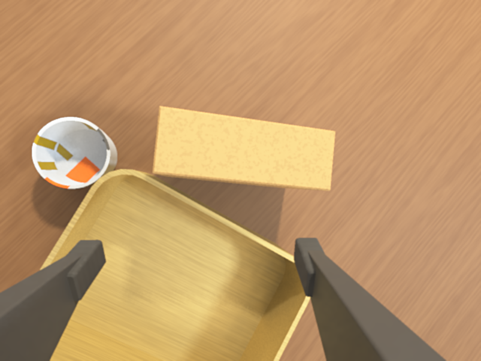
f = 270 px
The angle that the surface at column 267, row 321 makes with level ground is 90°.
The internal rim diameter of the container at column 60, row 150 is 3.6 centimetres.
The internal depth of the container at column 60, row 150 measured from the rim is 2.0 centimetres.
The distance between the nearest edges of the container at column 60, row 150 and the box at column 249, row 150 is 3.0 centimetres.
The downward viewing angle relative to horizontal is 80°.
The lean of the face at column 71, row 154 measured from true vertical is 90°.
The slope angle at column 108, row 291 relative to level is 0°.
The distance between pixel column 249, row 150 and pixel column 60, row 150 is 12.3 centimetres.
